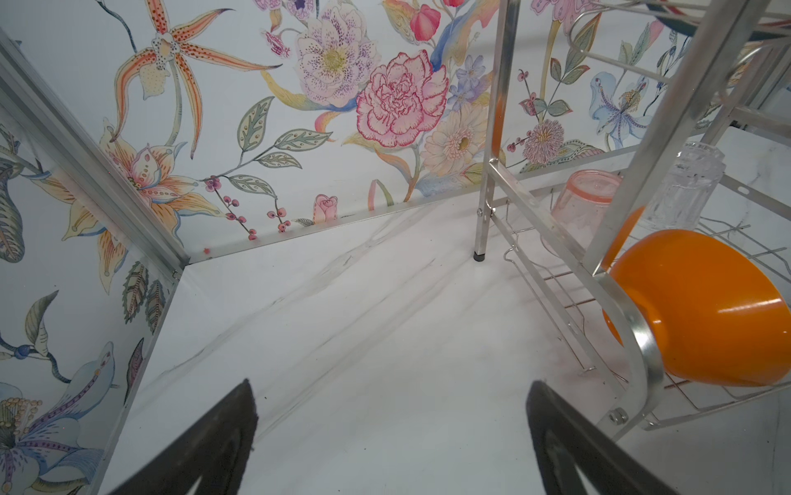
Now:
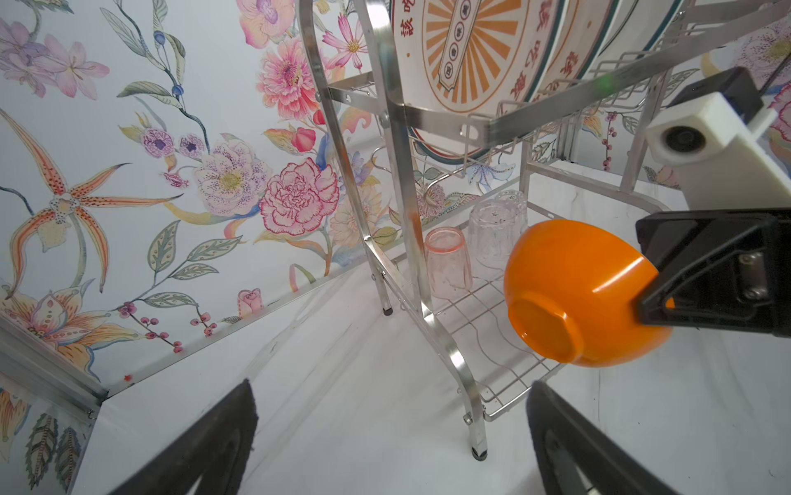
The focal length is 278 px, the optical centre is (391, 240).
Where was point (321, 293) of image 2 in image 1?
[400, 219]
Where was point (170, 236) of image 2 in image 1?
[261, 114]
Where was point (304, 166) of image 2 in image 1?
[416, 61]
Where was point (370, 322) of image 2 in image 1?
[456, 263]
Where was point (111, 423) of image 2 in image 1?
[191, 288]
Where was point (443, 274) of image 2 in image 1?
[581, 229]
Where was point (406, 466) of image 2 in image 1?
[491, 432]
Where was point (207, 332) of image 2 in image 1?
[280, 228]
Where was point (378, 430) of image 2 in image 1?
[459, 382]
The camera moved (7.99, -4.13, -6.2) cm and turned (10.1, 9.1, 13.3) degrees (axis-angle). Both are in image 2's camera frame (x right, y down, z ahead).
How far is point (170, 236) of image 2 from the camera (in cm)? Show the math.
Match in image 1: (261, 114)
Lens distortion: small, but non-square pixels can throw off triangulation
Estimated depth ≈ 45.3 cm
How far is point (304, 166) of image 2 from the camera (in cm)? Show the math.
Match in image 1: (416, 61)
Lens distortion: small, but non-square pixels can throw off triangulation
Estimated depth ≈ 51.8 cm
